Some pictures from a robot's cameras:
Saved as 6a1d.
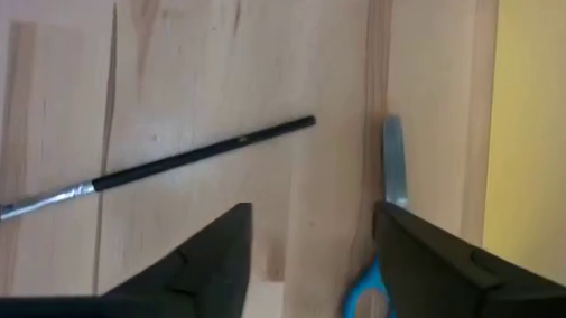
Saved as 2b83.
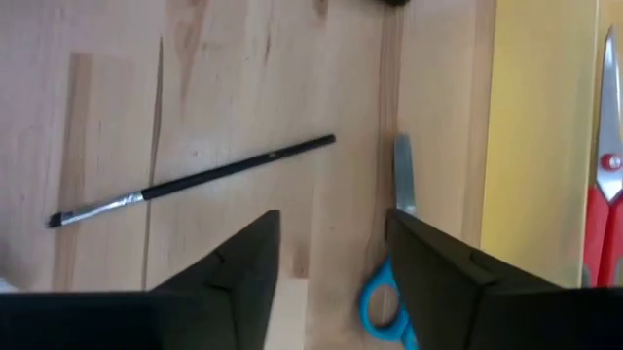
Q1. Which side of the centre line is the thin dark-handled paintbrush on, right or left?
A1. Left

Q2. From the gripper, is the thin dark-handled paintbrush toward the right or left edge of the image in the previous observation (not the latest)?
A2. Left

